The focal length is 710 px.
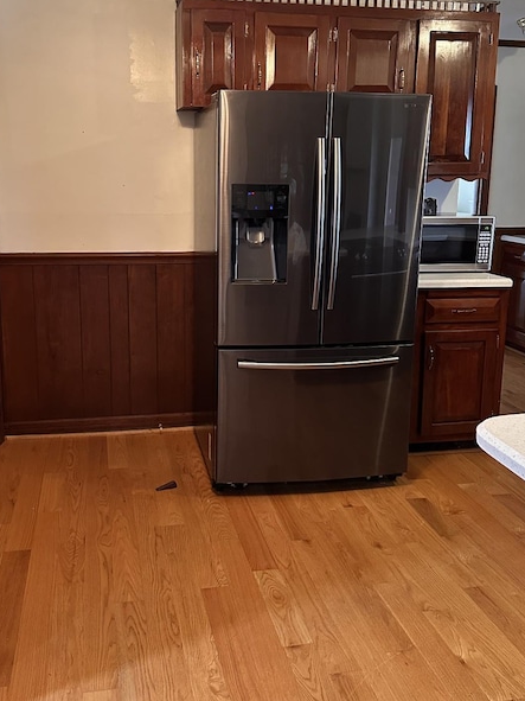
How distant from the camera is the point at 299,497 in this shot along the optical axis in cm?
324

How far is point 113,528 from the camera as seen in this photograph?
290cm

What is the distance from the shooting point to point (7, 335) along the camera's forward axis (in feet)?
12.1

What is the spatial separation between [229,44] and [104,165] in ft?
2.92

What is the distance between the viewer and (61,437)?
3.85 m

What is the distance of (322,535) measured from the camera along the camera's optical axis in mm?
2906

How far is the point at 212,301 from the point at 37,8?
1.74 m

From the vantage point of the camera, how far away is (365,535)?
2.92 metres

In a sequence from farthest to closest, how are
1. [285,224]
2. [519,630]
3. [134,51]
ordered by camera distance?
[134,51], [285,224], [519,630]

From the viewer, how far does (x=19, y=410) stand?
3801mm

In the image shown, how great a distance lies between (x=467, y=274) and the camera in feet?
12.5

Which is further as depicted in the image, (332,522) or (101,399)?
(101,399)

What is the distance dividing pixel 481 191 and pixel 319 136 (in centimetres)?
265

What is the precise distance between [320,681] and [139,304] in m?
2.26

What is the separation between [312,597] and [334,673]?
37 centimetres

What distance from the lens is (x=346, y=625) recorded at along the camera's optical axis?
7.69 ft

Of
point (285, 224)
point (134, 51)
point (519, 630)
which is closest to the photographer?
point (519, 630)

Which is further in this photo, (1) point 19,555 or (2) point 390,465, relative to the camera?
(2) point 390,465

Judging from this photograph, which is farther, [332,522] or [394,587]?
[332,522]

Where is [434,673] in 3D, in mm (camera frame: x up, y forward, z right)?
(-938, 2149, 499)

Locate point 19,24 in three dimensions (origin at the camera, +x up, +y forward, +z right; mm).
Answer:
(1617, 3356, -1205)

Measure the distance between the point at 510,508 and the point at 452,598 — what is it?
820 millimetres

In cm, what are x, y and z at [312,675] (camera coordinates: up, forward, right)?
(-94, 212, 14)
